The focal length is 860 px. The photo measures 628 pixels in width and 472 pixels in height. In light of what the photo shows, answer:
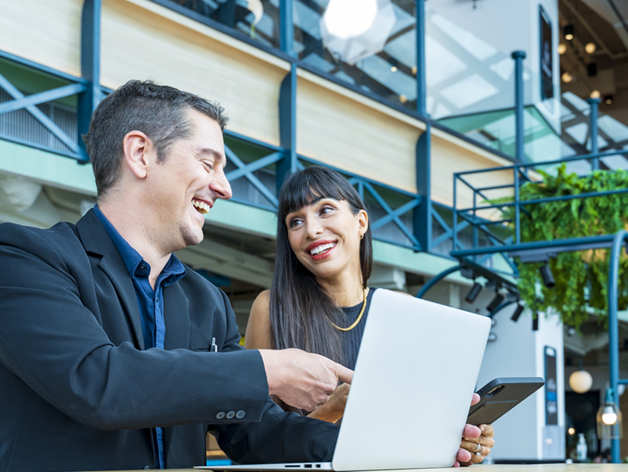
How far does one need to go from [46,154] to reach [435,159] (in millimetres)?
4508

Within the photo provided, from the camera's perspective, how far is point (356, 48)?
25.5 feet

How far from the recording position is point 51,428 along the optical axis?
4.14 feet

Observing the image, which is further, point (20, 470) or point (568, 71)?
point (568, 71)

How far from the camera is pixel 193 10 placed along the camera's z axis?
619cm

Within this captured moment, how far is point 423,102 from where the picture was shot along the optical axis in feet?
27.6

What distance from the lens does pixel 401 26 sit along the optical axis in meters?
8.30

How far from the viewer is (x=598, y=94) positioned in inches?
612

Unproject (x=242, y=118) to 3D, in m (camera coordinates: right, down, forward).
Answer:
(-0.54, -0.90, 6.60)

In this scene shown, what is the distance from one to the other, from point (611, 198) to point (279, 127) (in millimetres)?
3139

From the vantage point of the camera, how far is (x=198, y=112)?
154 cm

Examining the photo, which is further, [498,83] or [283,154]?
[498,83]

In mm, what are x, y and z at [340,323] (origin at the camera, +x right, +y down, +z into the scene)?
(74, 242, 2382)

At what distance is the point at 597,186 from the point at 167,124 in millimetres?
7004

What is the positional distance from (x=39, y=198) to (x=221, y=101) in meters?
1.50

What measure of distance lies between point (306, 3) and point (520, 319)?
5.27 metres

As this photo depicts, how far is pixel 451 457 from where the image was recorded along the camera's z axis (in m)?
1.38

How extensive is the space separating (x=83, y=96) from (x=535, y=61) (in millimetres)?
6557

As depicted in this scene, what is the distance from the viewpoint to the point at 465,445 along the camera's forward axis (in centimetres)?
147

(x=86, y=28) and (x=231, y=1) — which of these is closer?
(x=86, y=28)

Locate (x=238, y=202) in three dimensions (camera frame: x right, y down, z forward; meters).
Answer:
(-0.56, -0.25, 6.44)

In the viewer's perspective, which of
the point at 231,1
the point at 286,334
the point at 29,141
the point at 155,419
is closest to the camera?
the point at 155,419

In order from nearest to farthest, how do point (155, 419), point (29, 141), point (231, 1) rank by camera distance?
point (155, 419) → point (29, 141) → point (231, 1)
